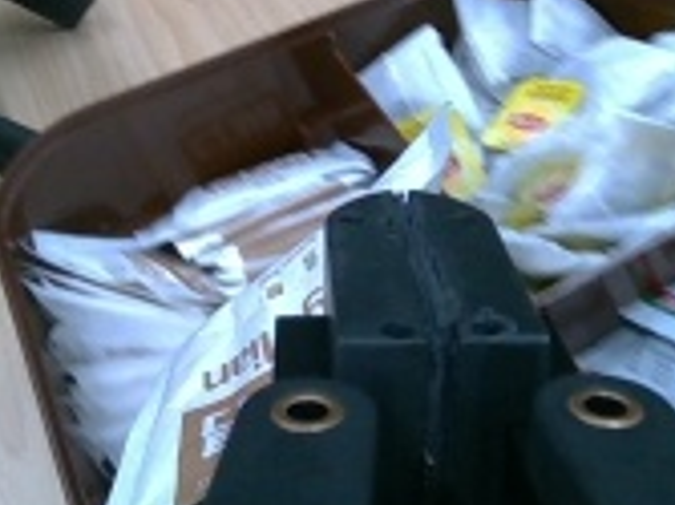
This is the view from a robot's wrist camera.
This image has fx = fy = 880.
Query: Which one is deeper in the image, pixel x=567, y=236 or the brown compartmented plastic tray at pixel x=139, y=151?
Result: The brown compartmented plastic tray at pixel x=139, y=151.
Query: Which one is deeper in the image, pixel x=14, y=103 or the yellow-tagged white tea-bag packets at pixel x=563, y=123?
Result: Pixel x=14, y=103.
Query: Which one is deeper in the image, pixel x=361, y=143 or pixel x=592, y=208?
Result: Pixel x=361, y=143.
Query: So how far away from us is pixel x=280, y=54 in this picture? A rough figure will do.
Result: Approximately 30 cm.
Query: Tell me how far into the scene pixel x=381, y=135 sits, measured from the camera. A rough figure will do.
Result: Approximately 29 cm.
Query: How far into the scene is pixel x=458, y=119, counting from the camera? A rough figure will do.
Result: Approximately 29 cm.
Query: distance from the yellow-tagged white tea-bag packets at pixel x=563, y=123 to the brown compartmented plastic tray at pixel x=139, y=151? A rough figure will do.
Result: Approximately 14 cm.
